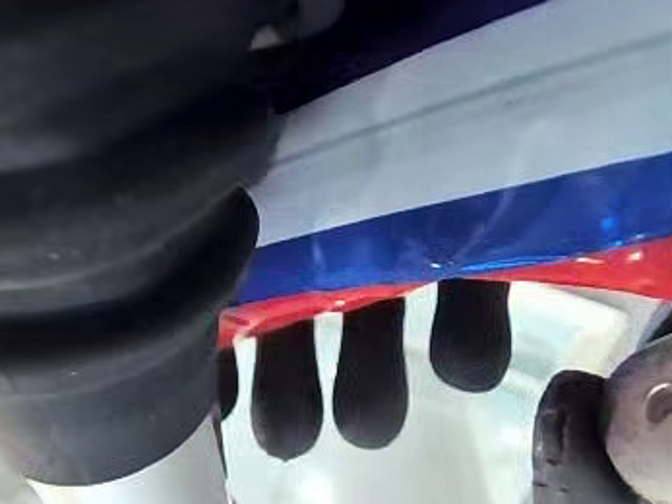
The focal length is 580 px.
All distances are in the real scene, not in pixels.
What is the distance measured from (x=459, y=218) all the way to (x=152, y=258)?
0.041 m

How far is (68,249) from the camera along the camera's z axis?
0.177 feet

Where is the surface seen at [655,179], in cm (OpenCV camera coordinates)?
(3.8, -0.8, 7.0)

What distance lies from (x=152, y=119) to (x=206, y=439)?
0.061 m

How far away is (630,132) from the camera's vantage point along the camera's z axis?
0.223ft

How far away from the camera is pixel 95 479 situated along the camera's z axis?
0.281 ft

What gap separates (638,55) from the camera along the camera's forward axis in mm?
64

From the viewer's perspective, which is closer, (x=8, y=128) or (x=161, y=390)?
(x=8, y=128)

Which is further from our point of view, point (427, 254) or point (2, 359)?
point (427, 254)

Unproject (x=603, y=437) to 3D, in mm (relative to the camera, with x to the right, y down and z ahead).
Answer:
(42, 29, 88)

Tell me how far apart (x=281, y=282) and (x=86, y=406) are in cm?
3.7

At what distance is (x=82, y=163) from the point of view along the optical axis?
52mm

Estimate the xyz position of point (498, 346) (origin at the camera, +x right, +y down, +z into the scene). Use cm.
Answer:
(4.1, 2.3, 14.4)

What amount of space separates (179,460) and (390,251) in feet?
0.158

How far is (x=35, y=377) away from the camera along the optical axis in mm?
66

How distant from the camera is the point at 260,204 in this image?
3.56 inches

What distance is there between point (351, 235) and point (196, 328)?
1.12 inches

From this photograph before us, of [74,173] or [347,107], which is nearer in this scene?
[74,173]

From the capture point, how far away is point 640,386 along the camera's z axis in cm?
8.3

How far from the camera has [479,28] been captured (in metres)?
0.067
